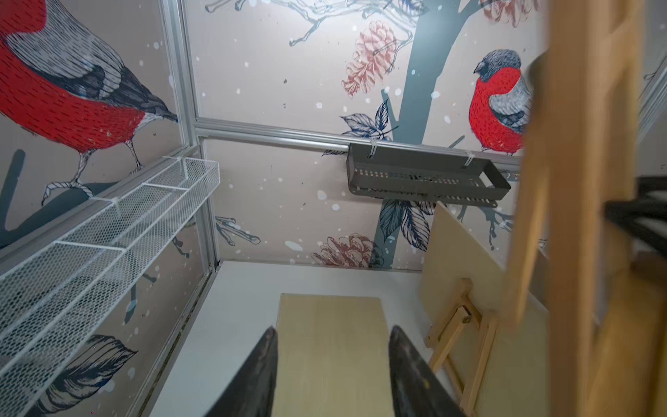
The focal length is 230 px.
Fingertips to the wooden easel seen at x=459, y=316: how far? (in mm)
439 mm.

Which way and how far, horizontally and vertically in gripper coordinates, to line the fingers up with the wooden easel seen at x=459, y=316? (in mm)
Right by 238 mm, down by 283 mm.

